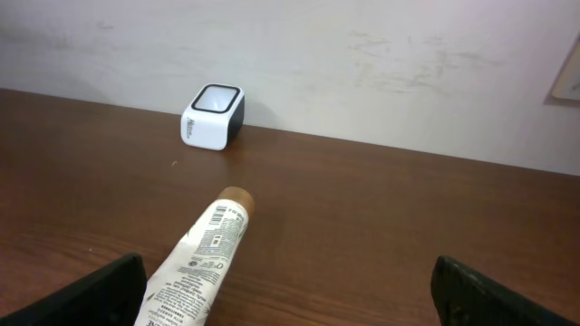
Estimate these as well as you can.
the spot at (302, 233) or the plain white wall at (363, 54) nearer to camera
spot at (302, 233)

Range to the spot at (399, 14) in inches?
20

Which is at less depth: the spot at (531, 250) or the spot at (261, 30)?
spot at (531, 250)

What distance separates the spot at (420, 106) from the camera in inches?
22

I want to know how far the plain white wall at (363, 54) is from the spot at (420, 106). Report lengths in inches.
6

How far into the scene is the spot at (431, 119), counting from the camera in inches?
23

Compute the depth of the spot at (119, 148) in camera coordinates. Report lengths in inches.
21

